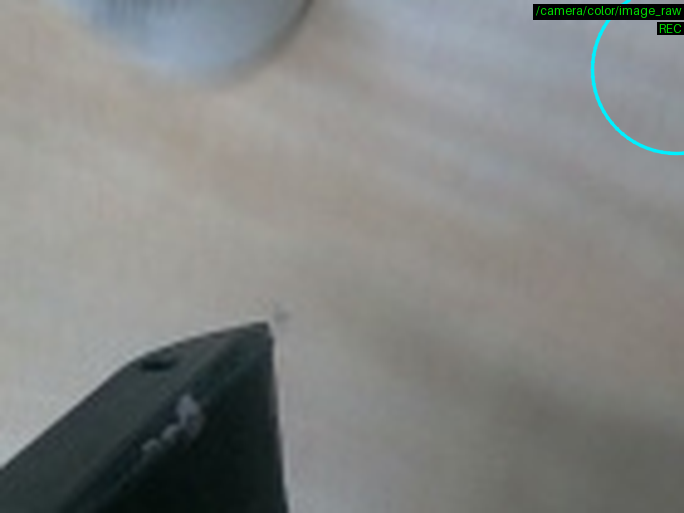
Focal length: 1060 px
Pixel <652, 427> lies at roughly 12.1 centimetres from the camera.
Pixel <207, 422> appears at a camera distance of 8.8 centimetres.
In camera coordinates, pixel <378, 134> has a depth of 14.0 centimetres.
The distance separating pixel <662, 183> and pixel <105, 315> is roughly 7.2 centimetres.
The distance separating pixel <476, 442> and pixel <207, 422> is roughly 4.7 centimetres.
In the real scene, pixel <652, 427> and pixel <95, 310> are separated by 7.2 centimetres, point to point.
